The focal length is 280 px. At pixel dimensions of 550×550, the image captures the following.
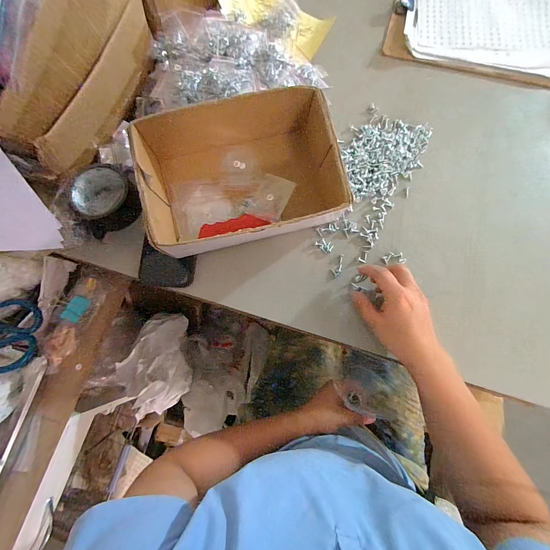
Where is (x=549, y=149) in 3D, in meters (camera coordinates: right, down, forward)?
(0.422, -0.194, 0.429)

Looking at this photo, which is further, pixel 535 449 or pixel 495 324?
pixel 535 449

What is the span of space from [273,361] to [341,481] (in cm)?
27.8

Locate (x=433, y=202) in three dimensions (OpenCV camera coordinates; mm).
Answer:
(247, -112, 434)

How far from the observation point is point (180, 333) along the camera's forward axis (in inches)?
27.07

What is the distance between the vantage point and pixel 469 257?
40.4cm

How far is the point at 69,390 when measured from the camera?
47.9 cm

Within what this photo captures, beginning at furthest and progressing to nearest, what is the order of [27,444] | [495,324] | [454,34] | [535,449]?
1. [535,449]
2. [454,34]
3. [27,444]
4. [495,324]

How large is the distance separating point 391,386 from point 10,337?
2.114ft

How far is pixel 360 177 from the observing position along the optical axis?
17.45 inches

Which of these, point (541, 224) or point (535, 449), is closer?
point (541, 224)

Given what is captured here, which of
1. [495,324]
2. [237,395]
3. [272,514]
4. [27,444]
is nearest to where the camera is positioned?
[272,514]

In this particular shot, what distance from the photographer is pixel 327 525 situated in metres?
0.246

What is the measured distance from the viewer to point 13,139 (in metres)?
0.320

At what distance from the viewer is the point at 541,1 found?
0.510 meters

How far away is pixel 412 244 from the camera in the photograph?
0.422 meters

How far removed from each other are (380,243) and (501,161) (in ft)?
0.749

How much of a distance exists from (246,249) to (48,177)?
29.1 cm

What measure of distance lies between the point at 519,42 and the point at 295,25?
400 mm

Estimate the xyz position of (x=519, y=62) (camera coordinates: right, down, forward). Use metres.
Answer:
(0.428, -0.372, 0.486)

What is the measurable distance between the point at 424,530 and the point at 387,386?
0.972ft

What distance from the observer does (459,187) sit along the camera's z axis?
1.419ft
